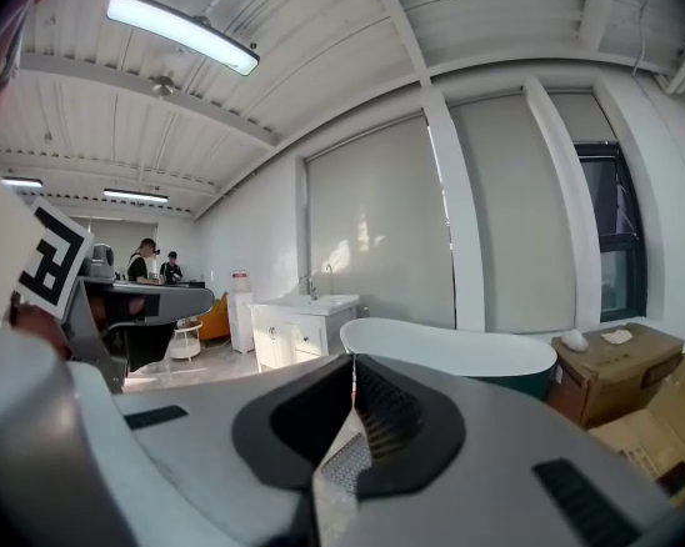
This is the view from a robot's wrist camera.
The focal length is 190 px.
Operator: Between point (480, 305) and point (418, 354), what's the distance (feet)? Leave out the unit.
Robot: 1.9
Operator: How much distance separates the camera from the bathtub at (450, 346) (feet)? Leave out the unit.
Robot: 4.0
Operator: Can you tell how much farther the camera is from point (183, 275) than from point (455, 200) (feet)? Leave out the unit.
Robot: 9.0
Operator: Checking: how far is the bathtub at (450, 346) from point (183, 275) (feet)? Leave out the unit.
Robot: 18.1
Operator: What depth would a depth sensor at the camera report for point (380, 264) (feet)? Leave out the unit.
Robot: 5.8
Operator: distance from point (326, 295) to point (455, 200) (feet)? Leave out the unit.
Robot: 5.0
